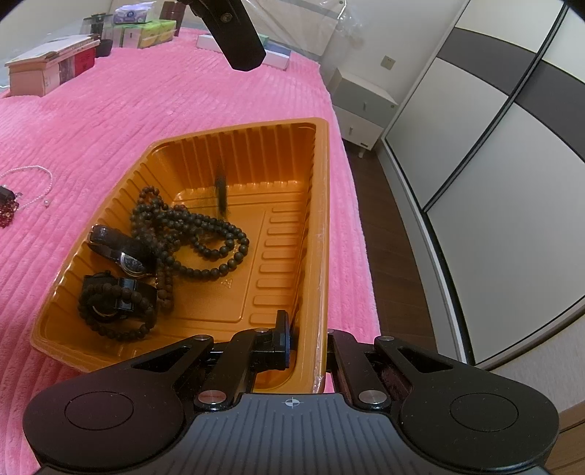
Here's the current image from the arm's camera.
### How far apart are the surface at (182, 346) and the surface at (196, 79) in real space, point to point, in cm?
65.7 centimetres.

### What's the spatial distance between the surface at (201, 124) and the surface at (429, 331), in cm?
111.2 centimetres.

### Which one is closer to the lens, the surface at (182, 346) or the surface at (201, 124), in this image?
The surface at (182, 346).

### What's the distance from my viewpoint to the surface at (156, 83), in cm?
46.2 centimetres.

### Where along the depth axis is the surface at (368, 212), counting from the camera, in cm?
137.1 centimetres.

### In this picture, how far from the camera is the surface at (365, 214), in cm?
134.9 centimetres.

